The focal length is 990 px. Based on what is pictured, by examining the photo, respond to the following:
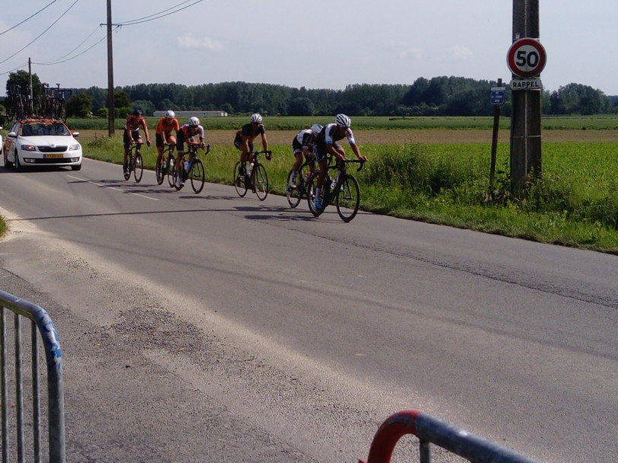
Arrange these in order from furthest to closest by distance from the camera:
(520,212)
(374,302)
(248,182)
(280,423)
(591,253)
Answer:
(248,182)
(520,212)
(591,253)
(374,302)
(280,423)

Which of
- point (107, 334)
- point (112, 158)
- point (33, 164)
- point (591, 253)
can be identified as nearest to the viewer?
point (107, 334)

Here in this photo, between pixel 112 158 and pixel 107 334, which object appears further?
pixel 112 158

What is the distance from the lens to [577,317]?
8.68m

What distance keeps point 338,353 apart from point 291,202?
35.4 ft

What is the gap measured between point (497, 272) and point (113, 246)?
15.8 ft

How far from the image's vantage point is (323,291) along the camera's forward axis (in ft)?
31.9

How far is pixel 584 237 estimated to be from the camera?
13.6 meters

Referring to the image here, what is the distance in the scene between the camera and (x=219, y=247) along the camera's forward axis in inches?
497

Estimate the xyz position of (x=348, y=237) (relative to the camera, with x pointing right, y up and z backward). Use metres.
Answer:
(0.53, -0.09, -13.70)

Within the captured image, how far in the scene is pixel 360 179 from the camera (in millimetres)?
21701

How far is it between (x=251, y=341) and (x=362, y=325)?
1087 millimetres

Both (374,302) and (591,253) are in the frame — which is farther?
(591,253)

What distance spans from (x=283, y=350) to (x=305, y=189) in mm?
10412

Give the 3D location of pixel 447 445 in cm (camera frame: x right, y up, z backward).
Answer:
(29, -45, -214)

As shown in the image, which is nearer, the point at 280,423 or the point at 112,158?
the point at 280,423

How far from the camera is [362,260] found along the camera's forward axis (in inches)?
459

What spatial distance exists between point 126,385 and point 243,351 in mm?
1207

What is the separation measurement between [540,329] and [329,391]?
257 centimetres

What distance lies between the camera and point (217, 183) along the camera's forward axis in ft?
80.0

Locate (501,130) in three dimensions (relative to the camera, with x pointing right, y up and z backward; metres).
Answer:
(14.81, 7.85, -78.72)

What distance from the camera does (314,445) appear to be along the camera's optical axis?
17.3 ft

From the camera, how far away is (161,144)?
74.0 feet
